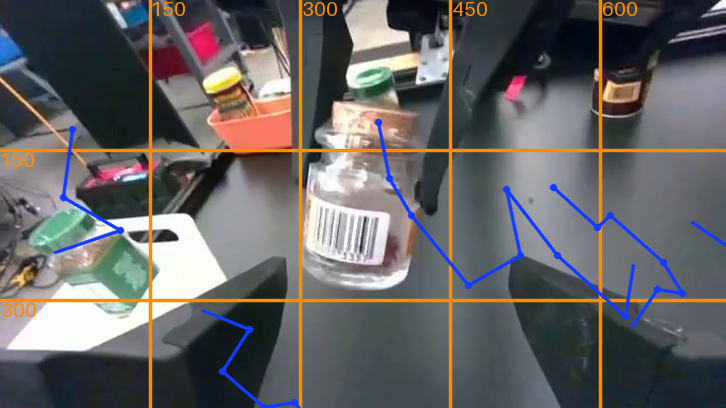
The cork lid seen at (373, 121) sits 113 millimeters from the camera.
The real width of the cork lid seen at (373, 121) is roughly 14 millimeters.
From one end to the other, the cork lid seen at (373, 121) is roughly 27 millimeters.
